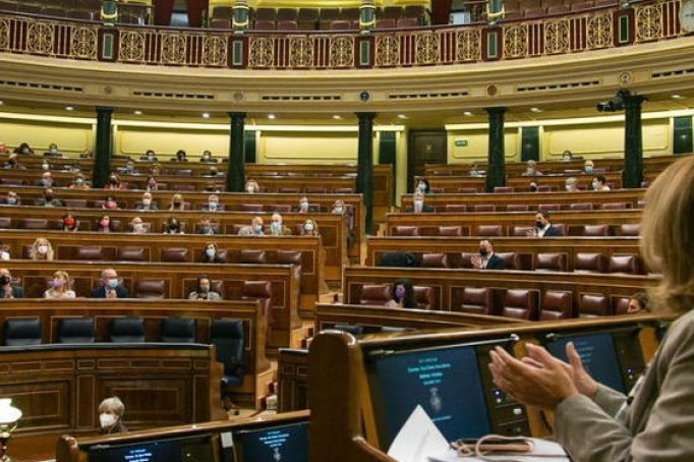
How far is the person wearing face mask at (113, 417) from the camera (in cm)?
485.9
